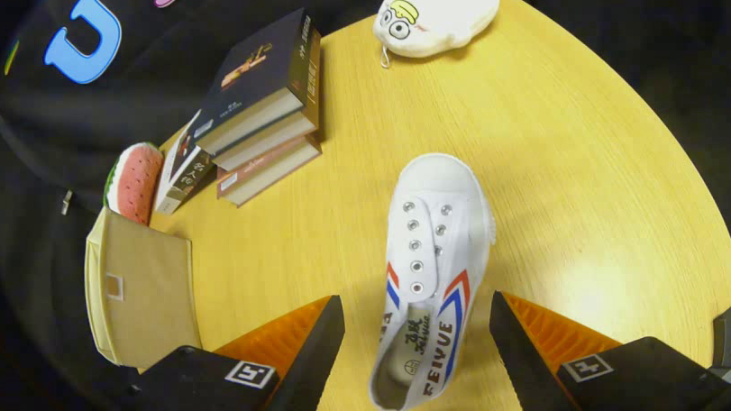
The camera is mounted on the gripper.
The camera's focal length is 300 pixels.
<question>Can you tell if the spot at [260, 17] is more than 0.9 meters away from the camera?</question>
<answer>no</answer>
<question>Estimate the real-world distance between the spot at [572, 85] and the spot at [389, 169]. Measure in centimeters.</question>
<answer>24.2</answer>
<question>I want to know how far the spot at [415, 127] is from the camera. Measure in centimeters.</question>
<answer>33.3</answer>
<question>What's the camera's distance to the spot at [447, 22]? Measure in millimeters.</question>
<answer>298</answer>
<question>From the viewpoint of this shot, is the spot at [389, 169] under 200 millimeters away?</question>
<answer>no</answer>
